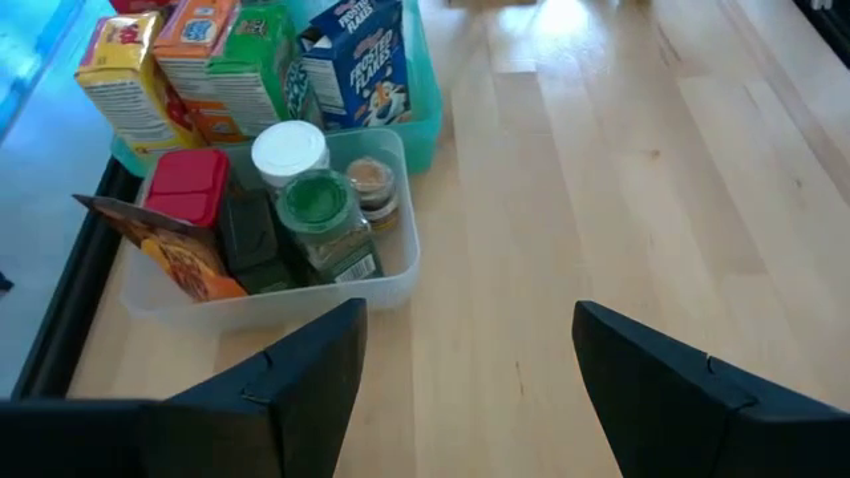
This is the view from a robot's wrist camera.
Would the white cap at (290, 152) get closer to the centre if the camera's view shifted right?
No.

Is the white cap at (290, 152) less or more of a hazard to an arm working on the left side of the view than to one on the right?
More.

